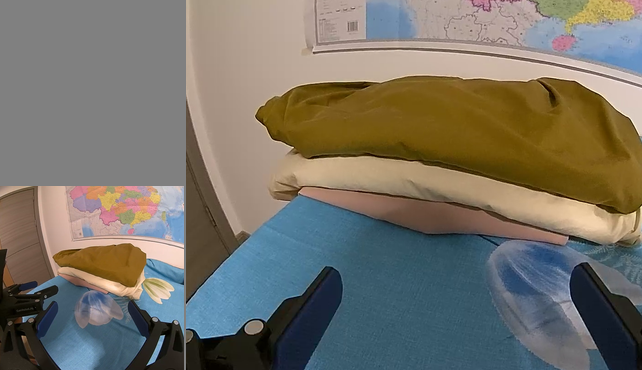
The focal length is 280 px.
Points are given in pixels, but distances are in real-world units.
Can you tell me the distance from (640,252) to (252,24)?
3.047 feet

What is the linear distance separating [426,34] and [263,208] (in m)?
0.865

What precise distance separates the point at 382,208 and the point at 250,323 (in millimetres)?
205

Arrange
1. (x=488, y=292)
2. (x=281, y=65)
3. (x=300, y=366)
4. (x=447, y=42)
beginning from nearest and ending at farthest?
(x=300, y=366) → (x=488, y=292) → (x=447, y=42) → (x=281, y=65)

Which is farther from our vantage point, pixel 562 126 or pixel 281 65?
pixel 281 65

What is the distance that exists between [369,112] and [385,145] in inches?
2.41

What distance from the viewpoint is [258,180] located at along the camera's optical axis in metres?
0.885

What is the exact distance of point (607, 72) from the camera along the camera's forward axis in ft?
1.103

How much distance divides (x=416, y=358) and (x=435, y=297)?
53mm

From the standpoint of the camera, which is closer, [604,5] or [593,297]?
[593,297]

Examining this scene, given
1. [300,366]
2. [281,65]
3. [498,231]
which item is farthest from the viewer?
[281,65]

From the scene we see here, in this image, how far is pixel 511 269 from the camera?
0.221 m

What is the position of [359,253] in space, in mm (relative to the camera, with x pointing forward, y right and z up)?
(243, -49, -60)

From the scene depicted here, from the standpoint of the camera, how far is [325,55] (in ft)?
1.768

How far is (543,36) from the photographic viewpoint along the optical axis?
1.170ft

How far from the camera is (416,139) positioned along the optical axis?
0.773 feet

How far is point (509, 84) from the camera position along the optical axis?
0.912 feet

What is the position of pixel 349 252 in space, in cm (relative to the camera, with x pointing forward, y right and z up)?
(24.3, -5.8, -6.0)

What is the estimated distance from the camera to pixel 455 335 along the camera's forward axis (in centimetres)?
17.4

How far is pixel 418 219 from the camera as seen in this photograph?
25.9cm

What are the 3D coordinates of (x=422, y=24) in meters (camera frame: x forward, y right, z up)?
(0.428, 0.006, 0.276)

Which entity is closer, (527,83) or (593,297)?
(593,297)

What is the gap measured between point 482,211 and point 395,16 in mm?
394
